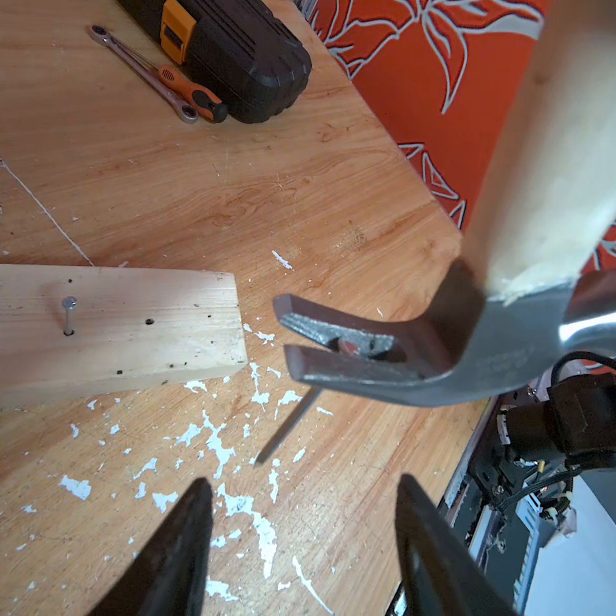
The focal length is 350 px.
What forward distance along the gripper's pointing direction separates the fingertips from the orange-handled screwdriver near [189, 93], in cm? 40.0 cm from the fingertips.
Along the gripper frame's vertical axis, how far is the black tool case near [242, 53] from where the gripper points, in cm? It's 14.5 cm up.
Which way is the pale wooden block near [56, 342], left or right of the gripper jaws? Left!
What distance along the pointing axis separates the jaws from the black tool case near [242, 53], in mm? 418 mm or so.
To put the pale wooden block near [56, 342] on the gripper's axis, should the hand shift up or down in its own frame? Go down.
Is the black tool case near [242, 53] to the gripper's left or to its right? I'm going with left.
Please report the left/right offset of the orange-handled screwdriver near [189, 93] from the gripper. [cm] 13.4 cm left.
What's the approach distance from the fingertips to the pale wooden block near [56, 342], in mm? Close to 119 mm.
